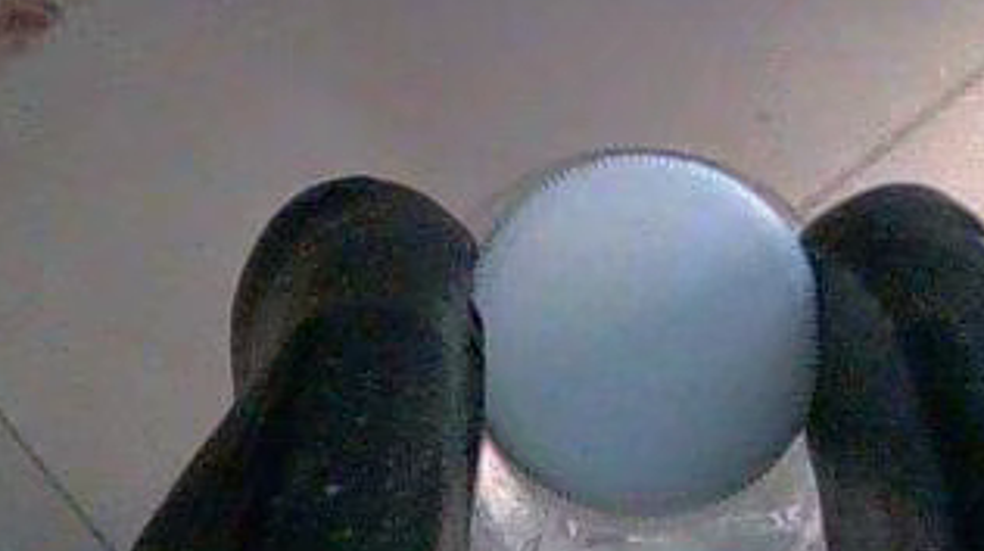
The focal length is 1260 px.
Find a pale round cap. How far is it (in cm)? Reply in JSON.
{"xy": [643, 331], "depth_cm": 9.5}
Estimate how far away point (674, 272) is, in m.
0.097
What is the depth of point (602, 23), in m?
0.639
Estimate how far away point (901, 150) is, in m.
0.656
